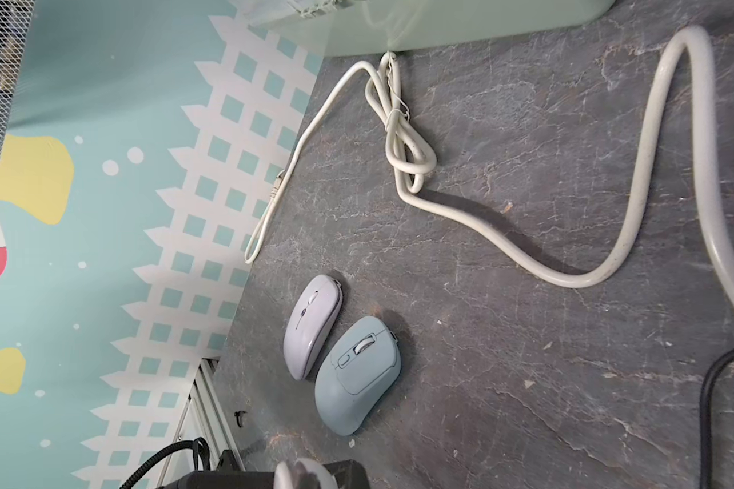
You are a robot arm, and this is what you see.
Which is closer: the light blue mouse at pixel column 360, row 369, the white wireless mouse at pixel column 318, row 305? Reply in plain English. Of the light blue mouse at pixel column 360, row 369 and the white wireless mouse at pixel column 318, row 305, the lower depth value goes to the light blue mouse.
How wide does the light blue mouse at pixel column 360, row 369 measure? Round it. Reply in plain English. The true width of the light blue mouse at pixel column 360, row 369 is 6cm.
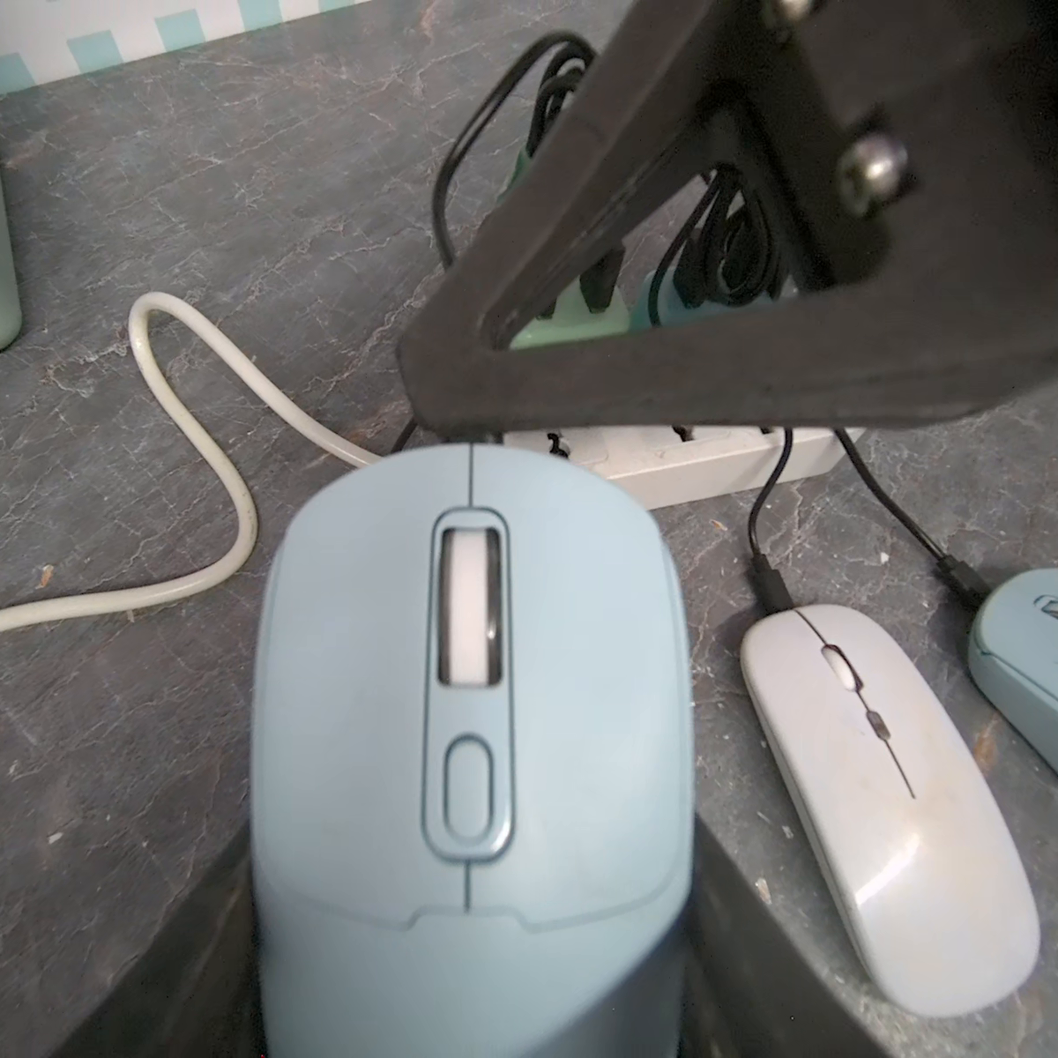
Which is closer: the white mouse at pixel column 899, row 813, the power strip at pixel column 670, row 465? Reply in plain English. Of the white mouse at pixel column 899, row 813 and the power strip at pixel column 670, row 465, the lower depth value goes to the white mouse.
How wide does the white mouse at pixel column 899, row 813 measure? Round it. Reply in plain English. The true width of the white mouse at pixel column 899, row 813 is 6cm.
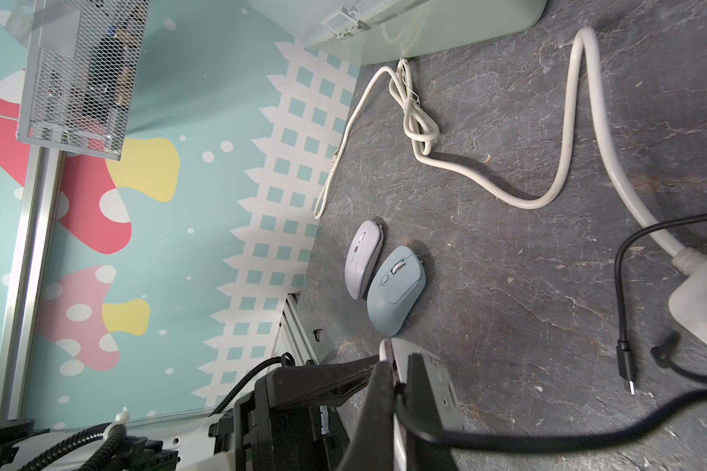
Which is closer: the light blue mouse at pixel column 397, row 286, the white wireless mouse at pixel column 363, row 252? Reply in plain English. Of the light blue mouse at pixel column 397, row 286 and the white wireless mouse at pixel column 363, row 252, the lower depth value goes to the light blue mouse.
